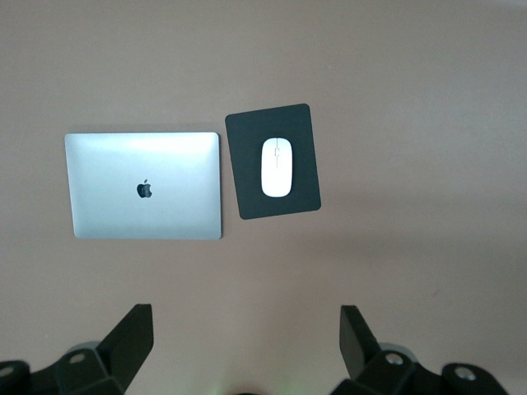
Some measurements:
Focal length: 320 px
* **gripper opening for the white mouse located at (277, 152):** 5.8 centimeters
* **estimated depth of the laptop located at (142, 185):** 63.2 centimeters
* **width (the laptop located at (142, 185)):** 21.1 centimeters
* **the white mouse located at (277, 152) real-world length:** 11.3 centimeters
